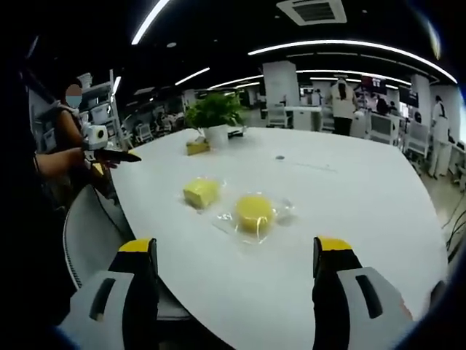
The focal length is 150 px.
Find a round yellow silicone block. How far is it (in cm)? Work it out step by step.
Pixel: (255, 211)
Endpoints: (239, 217), (272, 209)
Size in pixels = sqrt((272 - 239)**2 + (217 - 209)**2) = 34 px
Actual size ~ 7.0 cm
Depth = focal length * actual size / size in pixels = 150 * 7.0 / 34 = 30.9 cm
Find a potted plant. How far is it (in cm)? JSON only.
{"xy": [215, 112], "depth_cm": 81.5}
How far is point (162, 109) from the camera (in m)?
4.88
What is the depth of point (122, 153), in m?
0.35
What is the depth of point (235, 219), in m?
0.35
